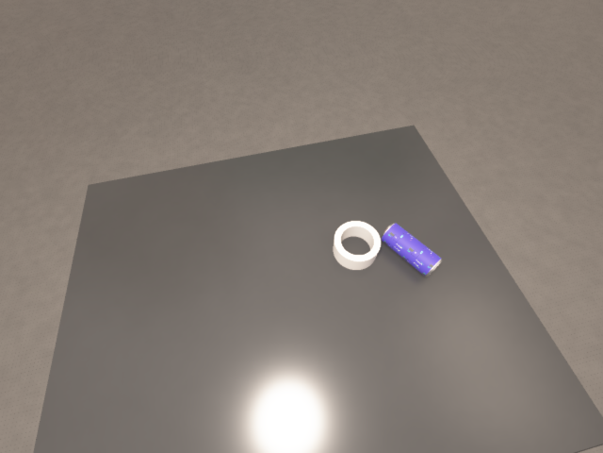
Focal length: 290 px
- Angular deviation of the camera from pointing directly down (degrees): 32°
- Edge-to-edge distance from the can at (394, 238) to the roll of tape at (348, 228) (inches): 0.4 inches
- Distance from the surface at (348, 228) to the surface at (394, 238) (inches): 4.2 inches
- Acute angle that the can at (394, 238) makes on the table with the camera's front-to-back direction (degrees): 39°
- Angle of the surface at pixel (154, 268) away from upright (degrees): 90°
